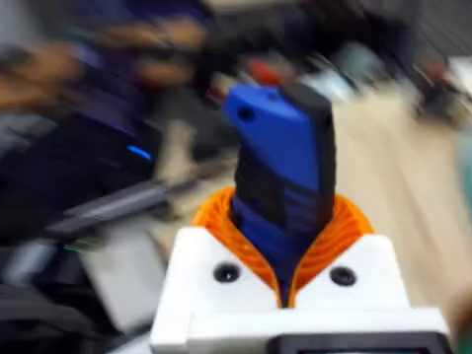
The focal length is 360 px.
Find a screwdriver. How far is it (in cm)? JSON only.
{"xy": [283, 182], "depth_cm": 16.1}
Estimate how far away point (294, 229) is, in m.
0.166
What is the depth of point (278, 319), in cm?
10.8
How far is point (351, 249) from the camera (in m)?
0.144
